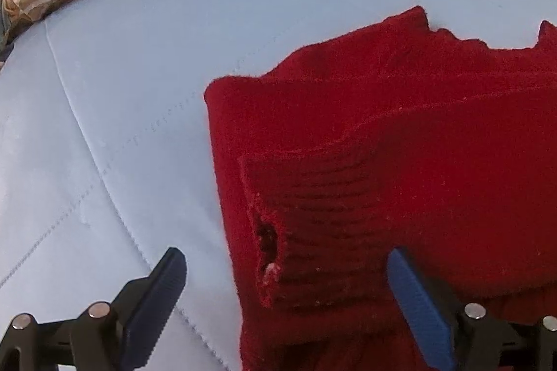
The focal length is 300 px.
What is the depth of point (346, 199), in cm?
12.6
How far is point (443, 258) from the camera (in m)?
0.111
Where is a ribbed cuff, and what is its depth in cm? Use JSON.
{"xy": [320, 223], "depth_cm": 12.0}
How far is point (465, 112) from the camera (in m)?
0.136
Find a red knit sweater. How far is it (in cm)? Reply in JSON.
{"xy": [521, 173], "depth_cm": 11.6}
